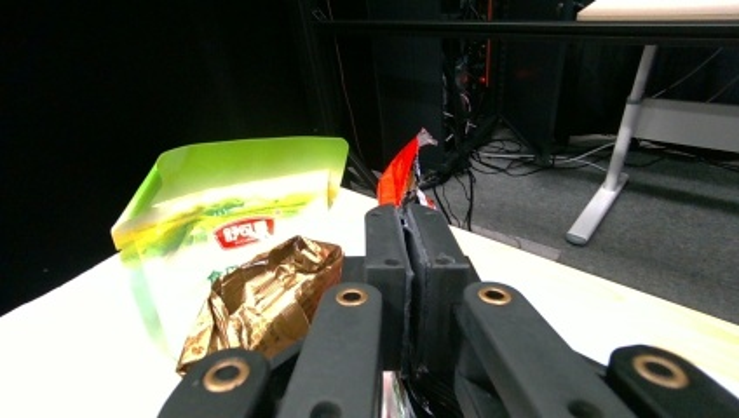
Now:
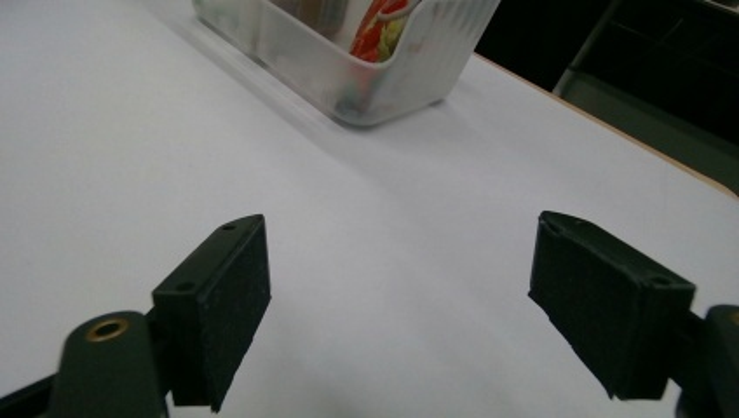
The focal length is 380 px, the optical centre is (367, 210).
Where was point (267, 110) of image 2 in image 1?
out of view
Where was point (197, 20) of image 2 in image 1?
out of view
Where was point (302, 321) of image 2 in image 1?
out of view
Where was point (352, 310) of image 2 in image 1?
out of view
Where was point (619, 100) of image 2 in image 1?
[708, 114]
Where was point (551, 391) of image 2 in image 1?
out of view
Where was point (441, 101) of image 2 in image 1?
out of view
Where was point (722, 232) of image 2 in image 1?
out of view
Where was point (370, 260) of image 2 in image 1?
out of view
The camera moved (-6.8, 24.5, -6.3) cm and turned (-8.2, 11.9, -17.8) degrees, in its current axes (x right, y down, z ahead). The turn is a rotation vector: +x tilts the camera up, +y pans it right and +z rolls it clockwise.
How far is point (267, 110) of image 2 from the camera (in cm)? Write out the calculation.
Same point in image 1: out of view, so can't triangulate
Depth ≈ 25.9 cm
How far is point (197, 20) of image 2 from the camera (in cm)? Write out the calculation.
Same point in image 1: out of view, so can't triangulate
Depth ≈ 33.1 cm
